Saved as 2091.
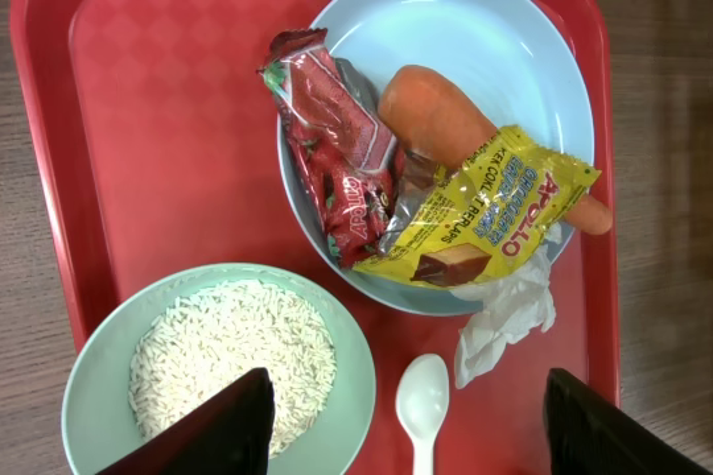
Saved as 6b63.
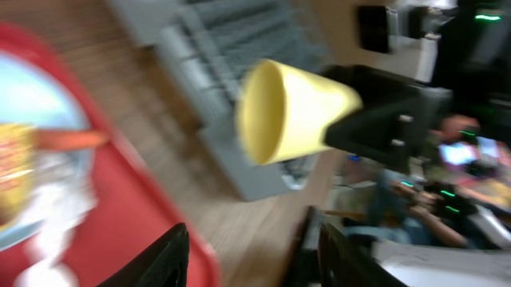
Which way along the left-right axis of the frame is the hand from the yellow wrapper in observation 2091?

Left

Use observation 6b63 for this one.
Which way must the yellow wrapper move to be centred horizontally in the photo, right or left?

Right

